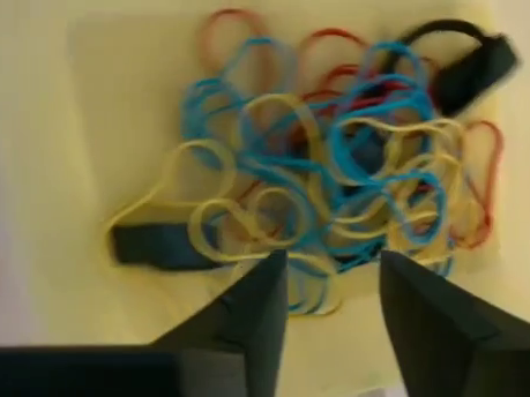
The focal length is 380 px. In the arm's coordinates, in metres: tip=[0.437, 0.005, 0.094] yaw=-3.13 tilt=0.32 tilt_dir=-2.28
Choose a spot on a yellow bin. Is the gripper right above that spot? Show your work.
Yellow bin: at (80, 67)
Going straight down, the gripper lands at: (285, 220)
Gap right in the picture ≈ -0.097 m
Gap up in the picture ≈ 0.074 m
Picture right, in the arm's axes = (cos(yaw), sin(yaw)) = (cos(-3.13), sin(-3.13)) = (-1.000, -0.012)
Picture up, in the arm's axes = (-sin(yaw), cos(yaw)) = (0.012, -1.000)
Move = gap right * picture right + gap up * picture up = -0.097 * (-1.000, -0.012) + 0.074 * (0.012, -1.000) = (0.098, -0.073) m
New position = tip + move = (0.437, 0.005) + (0.098, -0.073) = (0.535, -0.068) m
Length of the move = sqrt(0.098^2 + (-0.073)^2) = 0.122 m
Lined up (within 0.02 m)? 0.122 >= 0.02, so no
